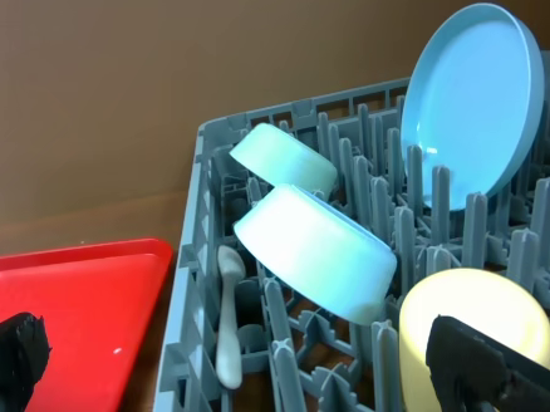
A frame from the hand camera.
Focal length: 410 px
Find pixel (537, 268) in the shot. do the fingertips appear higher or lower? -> Lower
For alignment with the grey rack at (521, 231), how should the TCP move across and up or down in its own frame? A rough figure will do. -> Right by 173 mm and down by 56 mm
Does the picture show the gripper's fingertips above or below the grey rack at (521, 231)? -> Below
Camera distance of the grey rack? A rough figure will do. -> Approx. 244 mm
